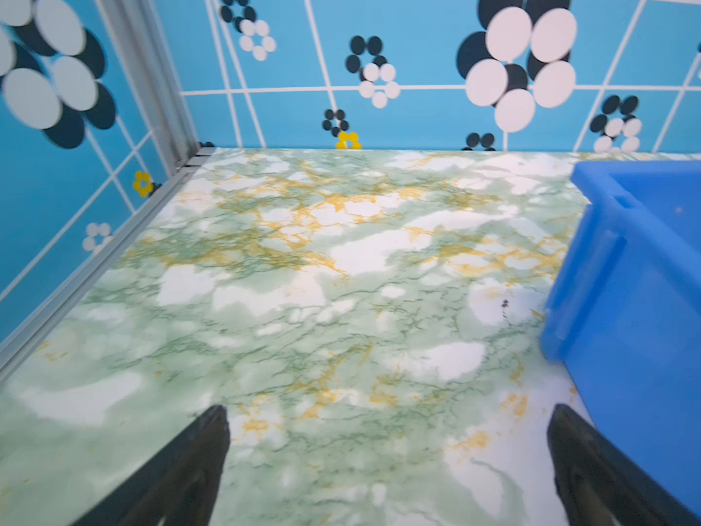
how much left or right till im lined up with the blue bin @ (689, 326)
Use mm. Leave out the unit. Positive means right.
111

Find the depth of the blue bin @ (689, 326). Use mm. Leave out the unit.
118

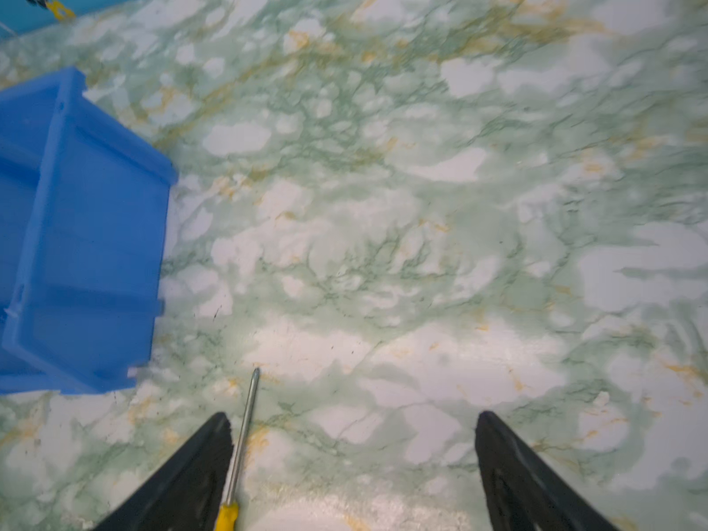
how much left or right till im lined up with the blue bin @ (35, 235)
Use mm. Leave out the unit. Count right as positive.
-205

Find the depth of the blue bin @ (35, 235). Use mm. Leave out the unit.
199

